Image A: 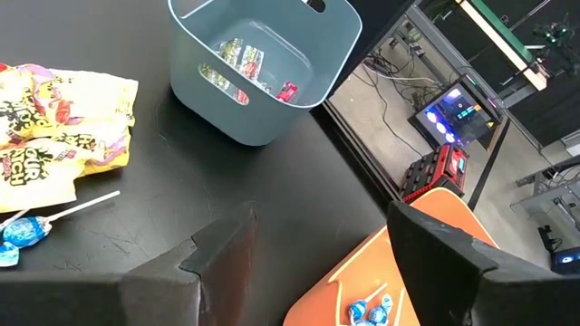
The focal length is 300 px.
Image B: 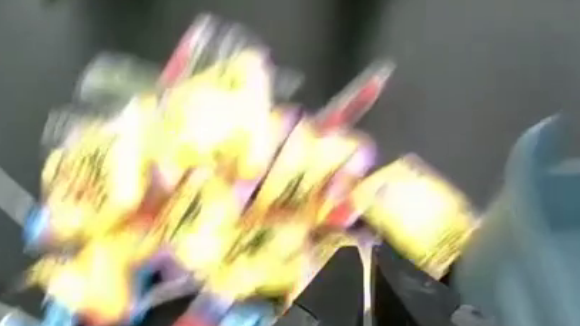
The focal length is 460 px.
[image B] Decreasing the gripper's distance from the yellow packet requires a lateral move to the right.
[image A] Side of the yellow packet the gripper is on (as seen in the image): right
